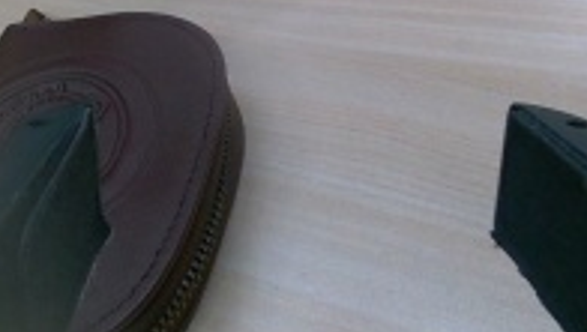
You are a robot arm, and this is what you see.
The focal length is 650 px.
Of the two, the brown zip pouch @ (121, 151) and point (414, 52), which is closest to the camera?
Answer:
brown zip pouch @ (121, 151)
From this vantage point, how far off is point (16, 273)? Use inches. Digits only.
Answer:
2.7
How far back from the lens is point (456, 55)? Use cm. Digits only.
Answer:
19.8
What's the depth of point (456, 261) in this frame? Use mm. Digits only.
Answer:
165
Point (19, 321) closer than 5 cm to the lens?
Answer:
No
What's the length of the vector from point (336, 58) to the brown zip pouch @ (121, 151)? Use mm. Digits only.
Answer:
77
